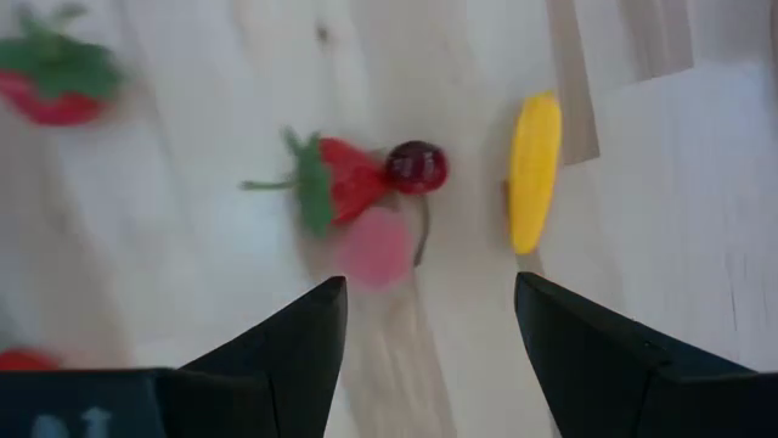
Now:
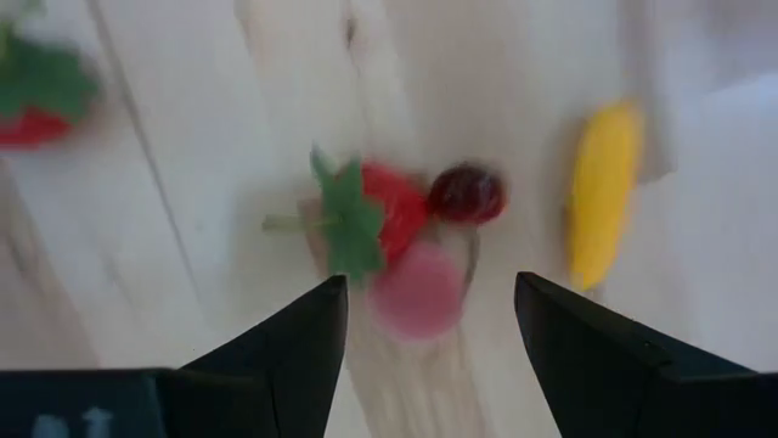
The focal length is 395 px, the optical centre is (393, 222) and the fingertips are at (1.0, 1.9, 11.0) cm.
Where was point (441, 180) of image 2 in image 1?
[393, 155]
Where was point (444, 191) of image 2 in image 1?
[395, 164]
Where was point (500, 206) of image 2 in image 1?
[443, 176]
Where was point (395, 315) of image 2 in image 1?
[354, 269]
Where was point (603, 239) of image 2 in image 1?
[532, 208]
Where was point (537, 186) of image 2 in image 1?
[480, 164]
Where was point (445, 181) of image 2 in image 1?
[396, 156]
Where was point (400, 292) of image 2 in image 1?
[358, 249]
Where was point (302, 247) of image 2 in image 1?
[278, 209]
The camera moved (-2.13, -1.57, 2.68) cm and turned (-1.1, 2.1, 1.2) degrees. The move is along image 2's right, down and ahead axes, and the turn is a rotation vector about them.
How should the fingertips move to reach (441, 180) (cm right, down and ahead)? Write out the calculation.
Same point in image 1: (393, 155)
Lens distortion: small
With the camera's turn undone = (393, 155) rotated by (1.1, -2.1, -1.2) degrees = (377, 147)
Parallax in x = 377 - 441 = -64 px
Pixels from centre = 377 - 393 = -16 px
Depth = (focal length × move right - pixels from centre × move ahead) / parallax = (395 × (-2.13) - (-16) × 2.68) / (-64) = (-841.35 - (-42.88)) / (-64) = -798.47 / (-64) = 12.5 cm
Right of the camera = (x - centre x) × depth / focal length = (441 - 393) × 12.5 / 395 = 1.5 cm
Down from the camera = (y - centre y) × depth / focal length = (180 - 222) × 12.5 / 395 = -1.3 cm
Offset = (right, down, depth) - fingertips = (1.5, -1.3, 12.5) - (1.0, 1.9, 11.0) = (0.5, -3.2, 1.5) cm
If I closed now, would that point be between the fingertips? no
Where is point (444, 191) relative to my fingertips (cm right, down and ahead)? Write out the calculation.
Same point in image 1: (395, 164)
Lens distortion: small
With the camera's turn undone = (395, 164) rotated by (1.1, -2.1, -1.2) degrees = (379, 156)
Parallax in x = 379 - 444 = -65 px
Pixels from centre = 379 - 393 = -14 px
Depth = (focal length × move right - pixels from centre × move ahead) / parallax = (395 × (-2.13) - (-14) × 2.68) / (-65) = (-841.35 - (-37.52)) / (-65) = -803.83 / (-65) = 12.4 cm
Right of the camera = (x - centre x) × depth / focal length = (444 - 393) × 12.4 / 395 = 1.6 cm
Down from the camera = (y - centre y) × depth / focal length = (191 - 222) × 12.4 / 395 = -1.0 cm
Offset = (right, down, depth) - fingertips = (1.6, -1.0, 12.4) - (1.0, 1.9, 11.0) = (0.6, -2.9, 1.4) cm
If I closed now, would that point be between the fingertips? no
